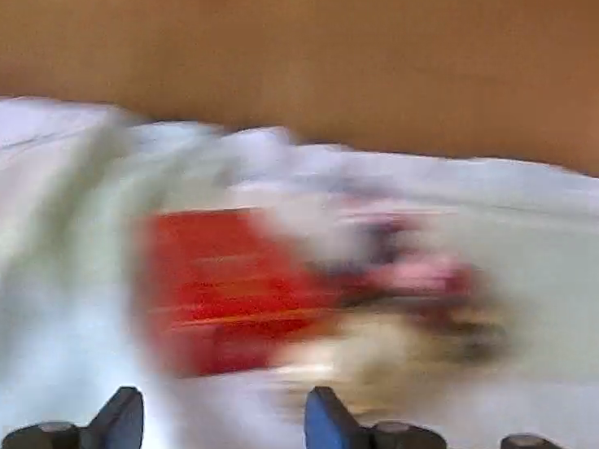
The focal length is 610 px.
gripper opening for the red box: 0.071 m
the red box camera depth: 0.238 m
